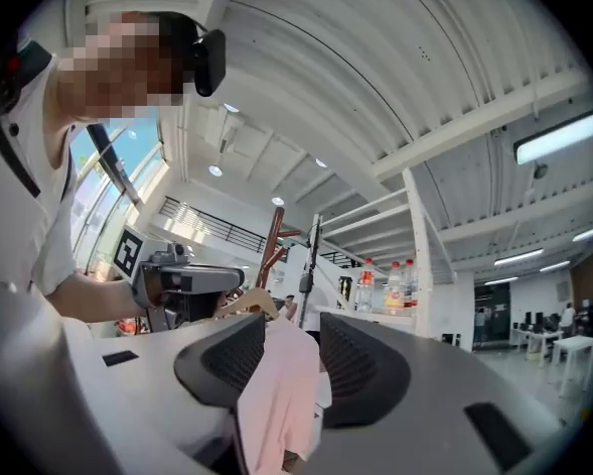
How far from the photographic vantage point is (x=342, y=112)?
108.7cm

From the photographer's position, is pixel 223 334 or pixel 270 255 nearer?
pixel 223 334

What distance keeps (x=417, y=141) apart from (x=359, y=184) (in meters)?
0.722

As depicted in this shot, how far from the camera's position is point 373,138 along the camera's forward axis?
4.098 feet

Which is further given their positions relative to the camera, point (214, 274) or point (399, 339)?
point (214, 274)

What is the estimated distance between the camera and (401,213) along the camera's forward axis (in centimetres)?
57.7

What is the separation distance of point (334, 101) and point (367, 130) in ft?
1.364

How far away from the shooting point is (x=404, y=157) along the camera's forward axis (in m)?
1.194

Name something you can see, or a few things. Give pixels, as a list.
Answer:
- hanger [238, 303]
- garment [278, 399]

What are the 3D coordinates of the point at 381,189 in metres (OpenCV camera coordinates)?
(0.934, -0.532, 1.520)

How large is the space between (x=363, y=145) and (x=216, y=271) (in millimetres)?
1724

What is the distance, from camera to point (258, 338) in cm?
8.8

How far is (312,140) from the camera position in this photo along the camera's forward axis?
3.819 ft

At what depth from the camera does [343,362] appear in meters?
0.069

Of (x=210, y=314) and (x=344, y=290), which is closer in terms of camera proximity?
(x=210, y=314)

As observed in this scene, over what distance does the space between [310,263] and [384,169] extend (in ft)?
4.199

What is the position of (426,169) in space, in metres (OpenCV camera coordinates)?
(1.479, -0.763, 1.345)

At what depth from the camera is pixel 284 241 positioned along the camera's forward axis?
6.981 meters
